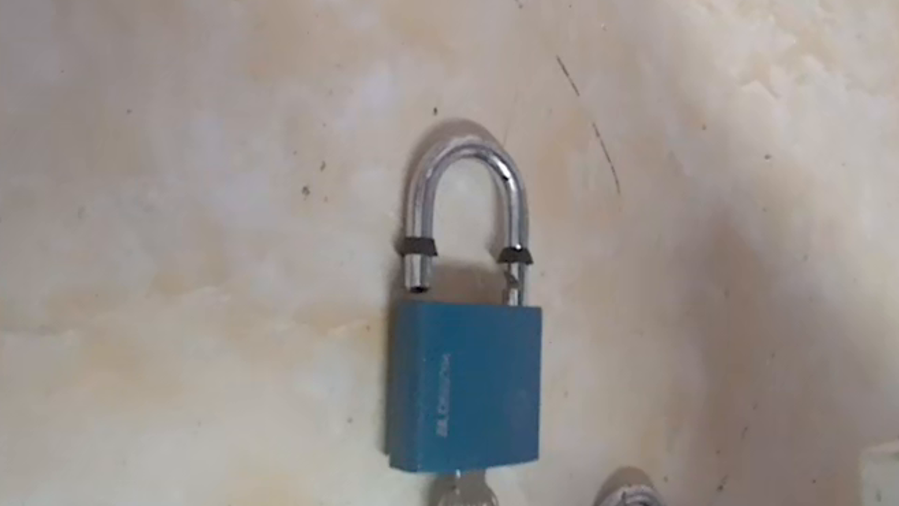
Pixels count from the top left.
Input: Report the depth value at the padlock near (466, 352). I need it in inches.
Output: Roughly 9.1 in
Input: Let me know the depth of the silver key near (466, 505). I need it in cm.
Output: Roughly 23.8 cm
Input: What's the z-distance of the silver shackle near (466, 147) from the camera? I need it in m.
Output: Roughly 0.251 m
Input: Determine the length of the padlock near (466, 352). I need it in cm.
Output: Roughly 8.4 cm
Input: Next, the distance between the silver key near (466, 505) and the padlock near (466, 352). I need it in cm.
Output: Roughly 3.9 cm
